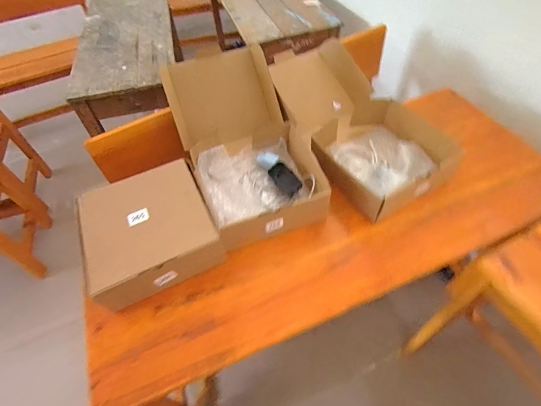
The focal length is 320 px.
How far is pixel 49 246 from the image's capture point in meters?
1.47

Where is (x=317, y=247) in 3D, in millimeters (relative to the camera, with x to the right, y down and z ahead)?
(106, 101, 723)

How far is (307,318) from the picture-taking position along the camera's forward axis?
0.64 meters

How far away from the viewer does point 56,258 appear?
149.8 cm

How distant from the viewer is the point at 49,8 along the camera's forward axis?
1993 millimetres

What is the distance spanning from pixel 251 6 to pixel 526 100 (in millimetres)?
1301

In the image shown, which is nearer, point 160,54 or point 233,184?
point 233,184

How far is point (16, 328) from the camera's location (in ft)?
5.19

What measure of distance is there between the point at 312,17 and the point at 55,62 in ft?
5.36

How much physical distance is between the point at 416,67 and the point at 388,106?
0.64 meters

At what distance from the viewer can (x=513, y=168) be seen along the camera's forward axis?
841mm

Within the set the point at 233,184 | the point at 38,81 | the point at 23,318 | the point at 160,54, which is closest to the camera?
the point at 233,184

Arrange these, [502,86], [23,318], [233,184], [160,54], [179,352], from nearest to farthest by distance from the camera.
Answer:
1. [179,352]
2. [233,184]
3. [502,86]
4. [160,54]
5. [23,318]

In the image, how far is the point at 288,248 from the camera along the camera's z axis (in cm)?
72.4

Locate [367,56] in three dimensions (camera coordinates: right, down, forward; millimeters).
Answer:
(379, -576, 1226)

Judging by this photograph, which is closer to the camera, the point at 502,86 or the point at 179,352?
the point at 179,352

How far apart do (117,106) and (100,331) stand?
968 millimetres

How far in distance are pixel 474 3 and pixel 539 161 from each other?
2.297 ft

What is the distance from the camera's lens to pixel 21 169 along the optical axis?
2002mm

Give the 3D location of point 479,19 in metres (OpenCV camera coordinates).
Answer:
(0.778, -0.684, 1.171)

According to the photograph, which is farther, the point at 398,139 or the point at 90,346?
the point at 398,139

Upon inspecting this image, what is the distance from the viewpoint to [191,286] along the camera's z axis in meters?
0.68

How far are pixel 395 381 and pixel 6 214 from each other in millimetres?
1952
